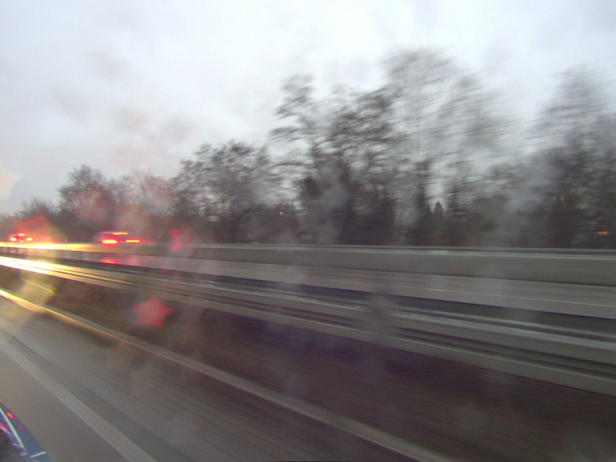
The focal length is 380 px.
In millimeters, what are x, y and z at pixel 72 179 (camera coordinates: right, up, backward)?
(-37844, 8018, -62224)

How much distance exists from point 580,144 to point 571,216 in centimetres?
304

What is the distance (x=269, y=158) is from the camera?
2946 cm

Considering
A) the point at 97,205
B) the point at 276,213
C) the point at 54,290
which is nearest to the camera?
the point at 54,290

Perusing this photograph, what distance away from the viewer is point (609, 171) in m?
15.3

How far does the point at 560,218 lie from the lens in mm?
16623

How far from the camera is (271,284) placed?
34.3ft

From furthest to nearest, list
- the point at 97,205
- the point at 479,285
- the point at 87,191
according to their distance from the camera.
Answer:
1. the point at 97,205
2. the point at 87,191
3. the point at 479,285

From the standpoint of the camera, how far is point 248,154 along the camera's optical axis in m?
36.6

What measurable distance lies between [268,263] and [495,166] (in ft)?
69.6

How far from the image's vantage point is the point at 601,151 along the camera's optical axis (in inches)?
610

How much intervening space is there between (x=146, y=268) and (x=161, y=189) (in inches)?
1412

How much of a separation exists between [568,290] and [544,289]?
150mm

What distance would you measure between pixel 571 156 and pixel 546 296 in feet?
53.7

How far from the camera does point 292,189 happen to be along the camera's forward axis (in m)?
27.3

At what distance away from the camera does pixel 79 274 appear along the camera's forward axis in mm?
8581

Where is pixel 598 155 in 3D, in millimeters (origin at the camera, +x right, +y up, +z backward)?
(11957, 3025, -15672)

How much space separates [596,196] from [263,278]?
48.0 ft

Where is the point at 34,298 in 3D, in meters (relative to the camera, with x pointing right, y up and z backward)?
(-6.21, -1.48, -8.80)

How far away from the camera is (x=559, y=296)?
274 centimetres

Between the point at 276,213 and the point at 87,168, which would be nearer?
the point at 276,213

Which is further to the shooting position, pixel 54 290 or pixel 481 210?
pixel 481 210

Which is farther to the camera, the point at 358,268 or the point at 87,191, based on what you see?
the point at 87,191
